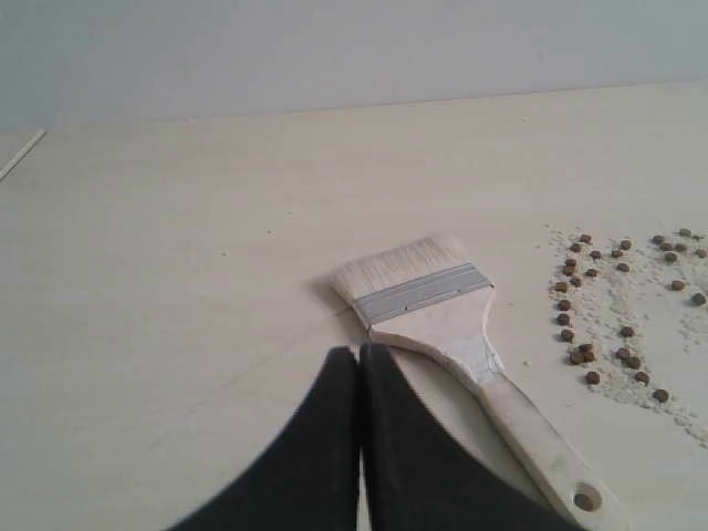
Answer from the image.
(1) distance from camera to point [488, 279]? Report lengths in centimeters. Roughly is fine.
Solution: 40 cm or so.
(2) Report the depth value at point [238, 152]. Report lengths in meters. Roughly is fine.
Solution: It's roughly 0.59 m from the lens.
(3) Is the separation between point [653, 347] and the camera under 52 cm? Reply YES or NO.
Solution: YES
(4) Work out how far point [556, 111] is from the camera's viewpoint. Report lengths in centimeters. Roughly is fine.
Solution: The camera is 61 cm from point [556, 111].
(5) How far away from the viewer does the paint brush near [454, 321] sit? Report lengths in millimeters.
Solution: The paint brush near [454, 321] sits about 351 mm away.
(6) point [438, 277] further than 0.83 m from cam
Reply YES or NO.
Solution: NO
